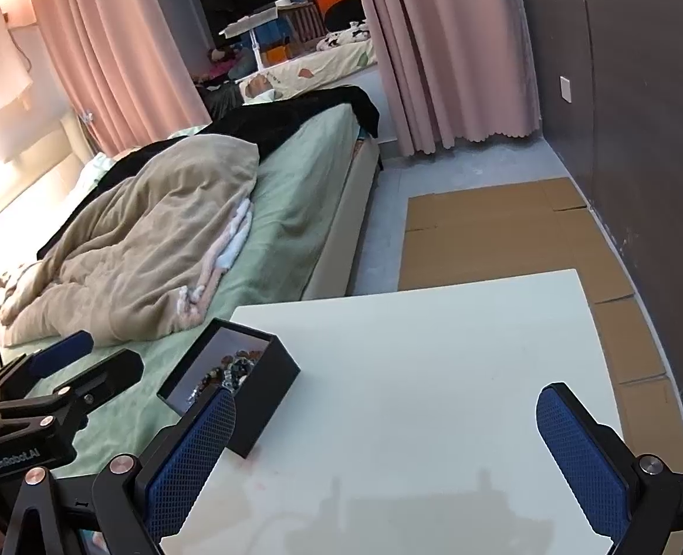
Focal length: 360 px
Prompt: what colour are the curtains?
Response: Dusty pink

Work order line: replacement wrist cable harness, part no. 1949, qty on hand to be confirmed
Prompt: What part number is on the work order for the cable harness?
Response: The cable harness is part number 1949.

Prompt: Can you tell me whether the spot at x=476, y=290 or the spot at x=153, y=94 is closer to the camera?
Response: spot at x=476, y=290

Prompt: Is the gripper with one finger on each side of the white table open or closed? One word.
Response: Open

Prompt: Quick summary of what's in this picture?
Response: A robot gripper is over a white table with a small open box of beaded jewellery at its edge, next to an unmade bed in a room with curtains and flat cardboard on the floor.

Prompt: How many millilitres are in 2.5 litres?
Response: There are 2500 millilitres in 2.5 litres.

